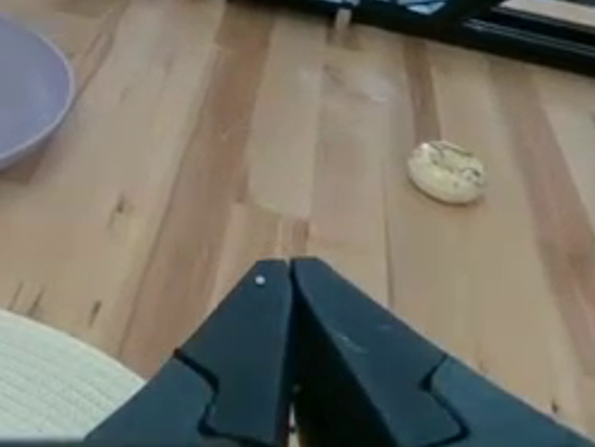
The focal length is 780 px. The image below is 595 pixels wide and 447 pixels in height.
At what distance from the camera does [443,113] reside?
581mm

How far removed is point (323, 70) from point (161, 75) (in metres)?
0.131

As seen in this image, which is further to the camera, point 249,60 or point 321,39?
point 321,39

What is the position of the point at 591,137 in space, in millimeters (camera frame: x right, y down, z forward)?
(221, -66, 606)

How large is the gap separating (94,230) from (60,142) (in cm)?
8.1

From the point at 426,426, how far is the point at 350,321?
22 millimetres

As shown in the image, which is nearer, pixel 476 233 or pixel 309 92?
pixel 476 233

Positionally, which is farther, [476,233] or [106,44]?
[106,44]

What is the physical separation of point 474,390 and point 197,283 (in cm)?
31.5

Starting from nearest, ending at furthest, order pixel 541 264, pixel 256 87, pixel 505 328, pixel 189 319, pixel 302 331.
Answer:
pixel 302 331
pixel 189 319
pixel 505 328
pixel 541 264
pixel 256 87

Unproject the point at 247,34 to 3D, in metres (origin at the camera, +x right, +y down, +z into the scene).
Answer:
(-0.040, -0.151, 0.610)

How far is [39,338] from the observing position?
0.324m

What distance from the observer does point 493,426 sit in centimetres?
6.4

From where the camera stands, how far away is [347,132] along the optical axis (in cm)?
52.6

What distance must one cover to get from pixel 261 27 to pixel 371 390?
0.588 m

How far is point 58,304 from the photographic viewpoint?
13.56 inches

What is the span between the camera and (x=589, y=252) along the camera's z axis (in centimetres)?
48.2

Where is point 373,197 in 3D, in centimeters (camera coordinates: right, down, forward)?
(4.5, -1.6, 47.4)

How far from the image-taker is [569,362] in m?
0.400

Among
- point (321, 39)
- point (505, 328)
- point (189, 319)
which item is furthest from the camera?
point (321, 39)

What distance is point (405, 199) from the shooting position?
1.572 ft

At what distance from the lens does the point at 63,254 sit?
37.0 cm

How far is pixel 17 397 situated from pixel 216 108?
263mm
